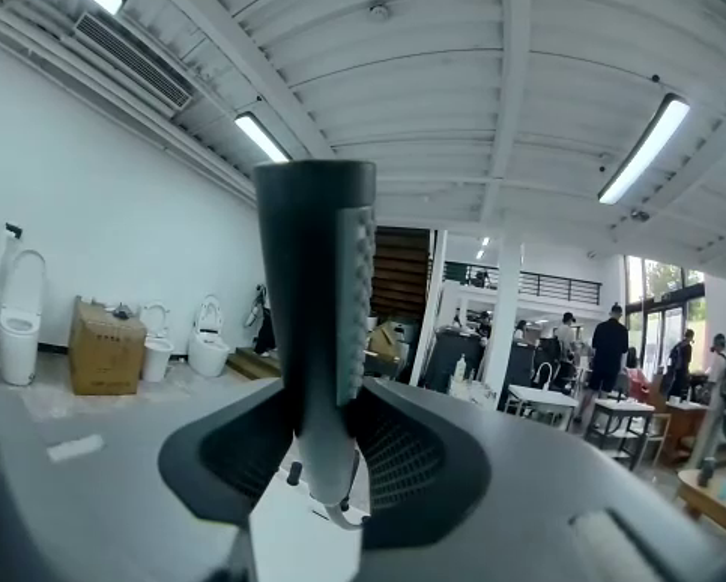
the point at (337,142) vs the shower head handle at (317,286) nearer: shower head handle at (317,286)
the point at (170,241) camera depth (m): 2.1
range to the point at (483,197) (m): 2.5
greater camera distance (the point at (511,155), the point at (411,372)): point at (411,372)
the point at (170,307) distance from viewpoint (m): 2.3
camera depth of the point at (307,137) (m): 1.8
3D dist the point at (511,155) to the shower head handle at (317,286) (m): 2.5
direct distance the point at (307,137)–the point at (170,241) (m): 2.0
